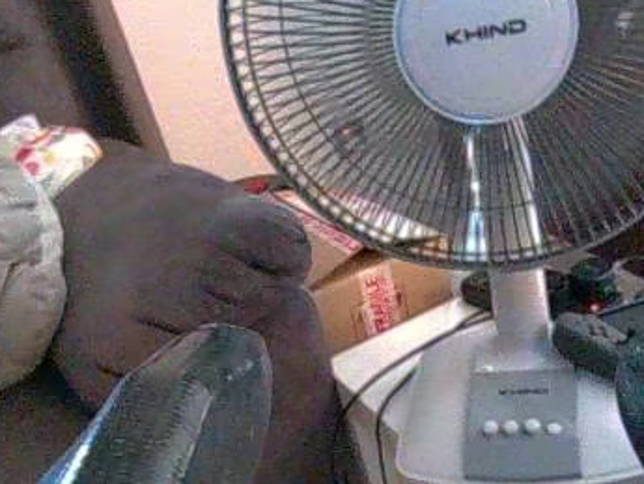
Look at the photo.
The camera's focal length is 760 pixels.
> Camera distance of the point at [592, 8]? (Unit: meters)
approx. 0.460 m
> Find the distance between the point at [305, 316] and the camera. (Unit: meters)
approx. 0.829 m
> Report the depth value at the point at [30, 320]. (Unit: meters)
approx. 0.764 m
> what is distance of the point at [174, 384] to the camera
(Unit: meters)
approx. 0.079 m
> Length of the straight line joining the point at [305, 316] and the point at [529, 473]? (Unit: meters)
approx. 0.314 m
> How far away from the viewer does the point at [529, 473] sit? (Unit: meters)
approx. 0.609 m
